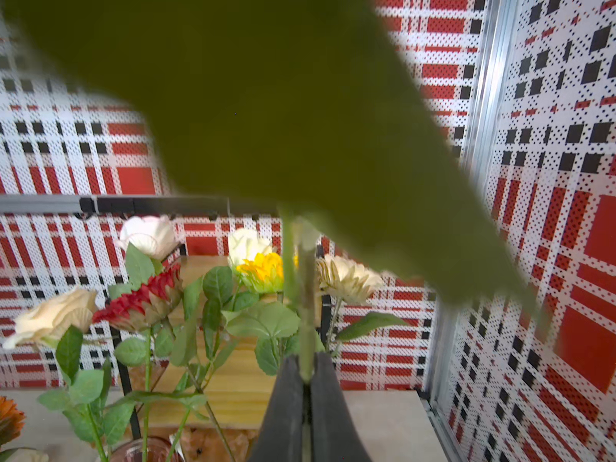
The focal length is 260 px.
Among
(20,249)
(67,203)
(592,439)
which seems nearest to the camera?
(592,439)

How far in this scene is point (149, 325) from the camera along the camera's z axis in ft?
0.81

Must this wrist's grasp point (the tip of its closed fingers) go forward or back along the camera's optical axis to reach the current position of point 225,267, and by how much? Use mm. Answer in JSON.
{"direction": "forward", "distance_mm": 252}

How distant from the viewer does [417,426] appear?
1.900ft

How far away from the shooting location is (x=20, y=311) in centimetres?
61.5

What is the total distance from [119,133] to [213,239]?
26.1cm

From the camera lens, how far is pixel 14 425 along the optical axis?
0.40 meters

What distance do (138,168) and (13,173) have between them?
0.818 ft

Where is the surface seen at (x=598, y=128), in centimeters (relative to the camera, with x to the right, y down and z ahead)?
(35.4, -11.7, 31.9)

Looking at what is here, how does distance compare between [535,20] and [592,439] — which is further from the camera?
[535,20]

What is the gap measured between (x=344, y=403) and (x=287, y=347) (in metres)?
0.25

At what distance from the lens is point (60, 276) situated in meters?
0.59

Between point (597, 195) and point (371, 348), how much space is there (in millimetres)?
510

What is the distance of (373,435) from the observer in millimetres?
561

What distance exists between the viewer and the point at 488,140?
48.9 cm

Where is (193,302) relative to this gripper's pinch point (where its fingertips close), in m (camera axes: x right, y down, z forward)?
(-0.117, 0.019, 0.169)

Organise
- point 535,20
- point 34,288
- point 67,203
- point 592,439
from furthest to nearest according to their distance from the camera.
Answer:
point 34,288 > point 67,203 > point 535,20 > point 592,439

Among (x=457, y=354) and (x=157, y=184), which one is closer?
(x=157, y=184)

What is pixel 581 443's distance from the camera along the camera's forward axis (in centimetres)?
34.3

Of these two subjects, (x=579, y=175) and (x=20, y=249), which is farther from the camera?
(x=20, y=249)

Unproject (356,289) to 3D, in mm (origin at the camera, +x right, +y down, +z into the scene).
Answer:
(57, 63, 304)

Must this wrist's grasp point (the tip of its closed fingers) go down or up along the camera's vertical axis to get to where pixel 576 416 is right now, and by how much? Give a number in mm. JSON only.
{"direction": "down", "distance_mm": 178}

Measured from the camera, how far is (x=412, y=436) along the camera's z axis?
0.56 m

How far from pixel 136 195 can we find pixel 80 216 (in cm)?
14.9

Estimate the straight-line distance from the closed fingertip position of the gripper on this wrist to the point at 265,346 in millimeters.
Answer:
233

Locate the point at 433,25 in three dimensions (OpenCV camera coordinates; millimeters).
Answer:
(226, -344, 463)

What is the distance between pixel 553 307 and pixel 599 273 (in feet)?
0.26
